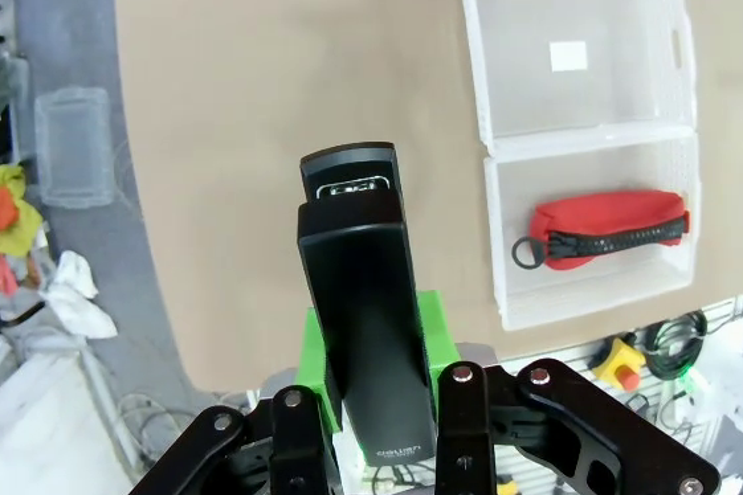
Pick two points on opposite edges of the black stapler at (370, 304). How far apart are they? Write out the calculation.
Physical size ~ 2.6 cm
Edge pixels: (317, 313), (416, 297)
Size in pixels = sqrt((416 - 317)**2 + (313 - 297)**2) = 100 px
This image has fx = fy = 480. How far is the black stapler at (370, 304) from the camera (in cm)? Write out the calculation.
Depth = focal length * physical size / size in pixels = 480 * 2.6 / 100 = 12.5 cm
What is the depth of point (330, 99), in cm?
54.6
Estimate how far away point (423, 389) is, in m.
0.13
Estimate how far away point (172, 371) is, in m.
1.52
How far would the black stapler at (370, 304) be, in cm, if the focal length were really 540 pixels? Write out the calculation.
Depth = focal length * physical size / size in pixels = 540 * 2.6 / 100 = 14.0 cm
